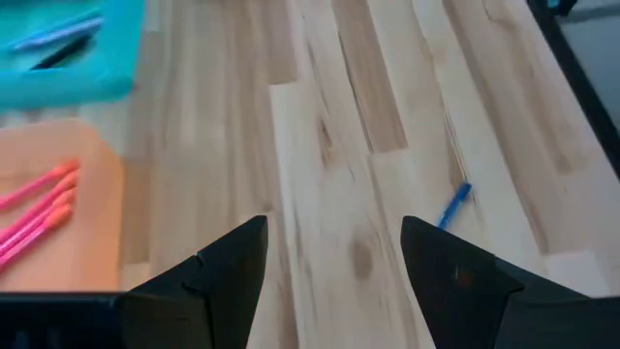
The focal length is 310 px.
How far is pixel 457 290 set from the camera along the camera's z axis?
7.5 centimetres

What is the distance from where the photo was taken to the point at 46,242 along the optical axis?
1.002ft

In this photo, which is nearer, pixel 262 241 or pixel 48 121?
pixel 262 241

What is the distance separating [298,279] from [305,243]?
32mm

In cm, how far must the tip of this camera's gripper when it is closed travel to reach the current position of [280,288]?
18.9

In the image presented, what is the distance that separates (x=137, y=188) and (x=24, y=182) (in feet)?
0.412

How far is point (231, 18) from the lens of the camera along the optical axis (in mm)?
392

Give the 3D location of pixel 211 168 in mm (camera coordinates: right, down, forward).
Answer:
(-103, -10, 323)

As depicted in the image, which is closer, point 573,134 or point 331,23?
point 573,134

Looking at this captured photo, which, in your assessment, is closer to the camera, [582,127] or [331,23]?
[582,127]

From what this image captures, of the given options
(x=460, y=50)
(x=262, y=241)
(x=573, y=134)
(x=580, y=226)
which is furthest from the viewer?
(x=460, y=50)

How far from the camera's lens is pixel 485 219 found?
0.934ft

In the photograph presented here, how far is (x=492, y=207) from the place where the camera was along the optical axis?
11.32 inches

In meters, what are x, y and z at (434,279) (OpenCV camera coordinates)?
(0.033, 0.028, 0.085)

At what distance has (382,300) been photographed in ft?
0.878

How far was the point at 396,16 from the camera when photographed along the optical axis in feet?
1.222

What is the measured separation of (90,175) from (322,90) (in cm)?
26.3

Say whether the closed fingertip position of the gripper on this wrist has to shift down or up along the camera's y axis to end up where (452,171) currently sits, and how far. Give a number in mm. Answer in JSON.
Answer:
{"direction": "up", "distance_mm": 25}

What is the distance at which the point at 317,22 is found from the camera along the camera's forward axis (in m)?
0.379

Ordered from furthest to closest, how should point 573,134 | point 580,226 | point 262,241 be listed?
point 573,134, point 580,226, point 262,241

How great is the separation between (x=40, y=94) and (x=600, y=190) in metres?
0.599

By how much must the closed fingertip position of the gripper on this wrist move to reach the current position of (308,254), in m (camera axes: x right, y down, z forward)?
(-0.013, 0.051, 0.176)

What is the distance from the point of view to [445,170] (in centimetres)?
30.3

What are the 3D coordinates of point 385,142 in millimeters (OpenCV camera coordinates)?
(74, -35, 318)

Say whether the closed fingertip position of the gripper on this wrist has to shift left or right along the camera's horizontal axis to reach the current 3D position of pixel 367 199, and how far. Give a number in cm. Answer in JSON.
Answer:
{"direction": "right", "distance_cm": 4.3}

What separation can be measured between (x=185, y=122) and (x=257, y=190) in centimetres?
11.7

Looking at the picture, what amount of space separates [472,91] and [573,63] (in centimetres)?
11.4
